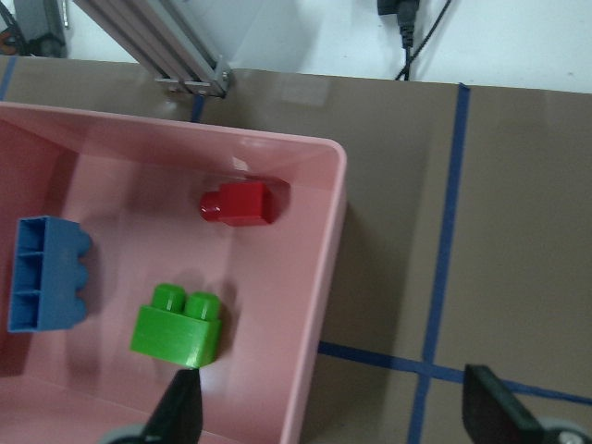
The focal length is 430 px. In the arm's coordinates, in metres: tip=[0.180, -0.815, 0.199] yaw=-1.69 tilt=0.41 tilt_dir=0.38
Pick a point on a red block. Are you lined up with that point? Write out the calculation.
Red block: at (242, 203)
Where the gripper would land: (364, 350)
Offset right in the image ≈ -0.090 m
Offset up in the image ≈ 0.120 m
Image right, in the arm's axes = (cos(yaw), sin(yaw)) = (cos(-1.69), sin(-1.69)) = (-0.119, -0.993)
Image up, in the arm's axes = (-sin(yaw), cos(yaw)) = (0.993, -0.119)
Move = offset right × image right + offset up × image up = -0.090 × (-0.119, -0.993) + 0.120 × (0.993, -0.119) = (0.130, 0.075) m
Goal = tip + move = (0.180, -0.815) + (0.130, 0.075) = (0.310, -0.740) m
Length of the move = √(0.130² + 0.075²) = 0.150 m
Lined up (within 0.02 m)? 0.150 ≥ 0.02, so no
